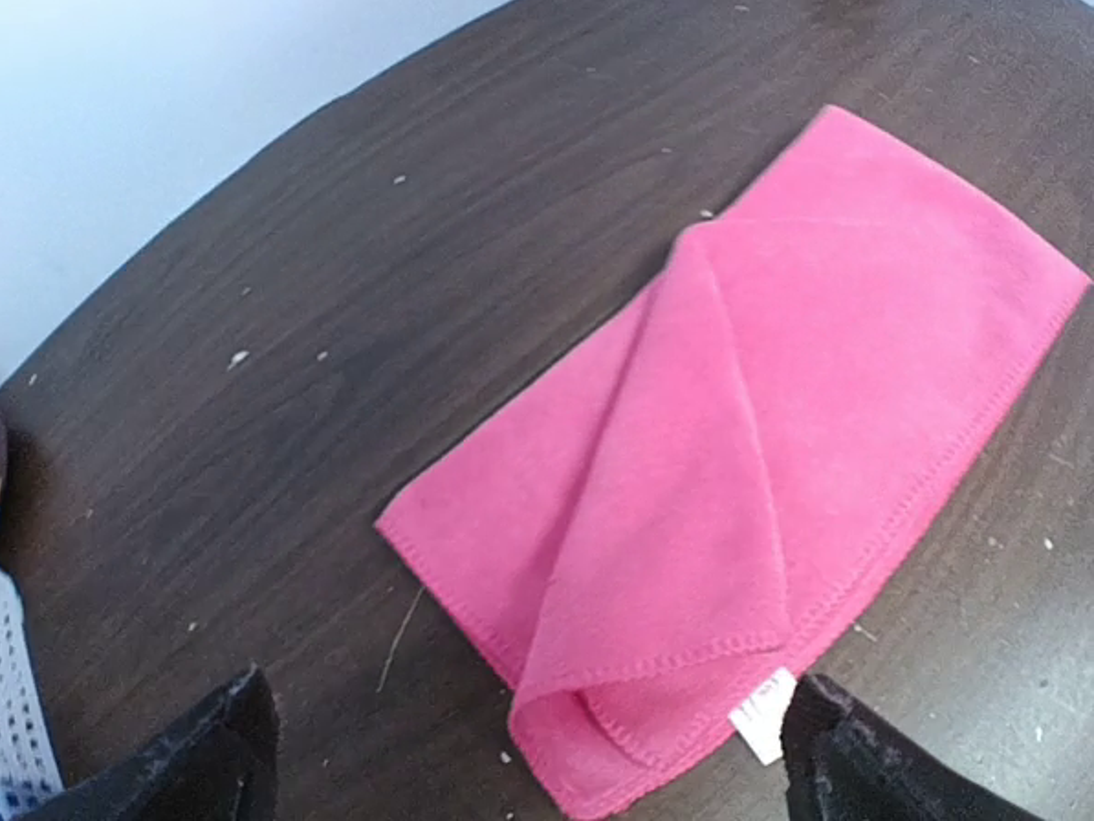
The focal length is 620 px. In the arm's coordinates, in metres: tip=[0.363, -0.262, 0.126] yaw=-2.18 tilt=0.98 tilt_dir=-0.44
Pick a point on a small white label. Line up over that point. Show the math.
Small white label: at (757, 719)
Where the gripper would land: (610, 724)
Offset right in the picture ≈ 0.049 m
Offset up in the picture ≈ -0.002 m
Picture right, in the arm's axes = (cos(yaw), sin(yaw)) = (cos(-2.18), sin(-2.18)) = (-0.572, -0.820)
Picture up, in the arm's axes = (-sin(yaw), cos(yaw)) = (0.820, -0.572)
Move = offset right × picture right + offset up × picture up = 0.049 × (-0.572, -0.820) + (-0.002) × (0.820, -0.572) = (-0.030, -0.039) m
New position = tip + move = (0.363, -0.262) + (-0.030, -0.039) = (0.333, -0.301) m
Length of the move = √((-0.030)² + (-0.039)²) = 0.049 m
Lined up before the move (within 0.02 m)? 0.049 ≥ 0.02, so no
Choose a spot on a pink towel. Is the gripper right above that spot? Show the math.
Pink towel: at (680, 514)
Where the gripper would land: (610, 724)
Offset right in the picture ≈ 0.028 m
Offset up in the picture ≈ 0.068 m
Picture right, in the arm's axes = (cos(yaw), sin(yaw)) = (cos(-2.18), sin(-2.18)) = (-0.572, -0.820)
Picture up, in the arm's axes = (-sin(yaw), cos(yaw)) = (0.820, -0.572)
Move = offset right × picture right + offset up × picture up = 0.028 × (-0.572, -0.820) + 0.068 × (0.820, -0.572) = (0.040, -0.062) m
New position = tip + move = (0.363, -0.262) + (0.040, -0.062) = (0.403, -0.324) m
Length of the move = √(0.040² + (-0.062)²) = 0.074 m
Lined up (within 0.02 m)? 0.074 ≥ 0.02, so no
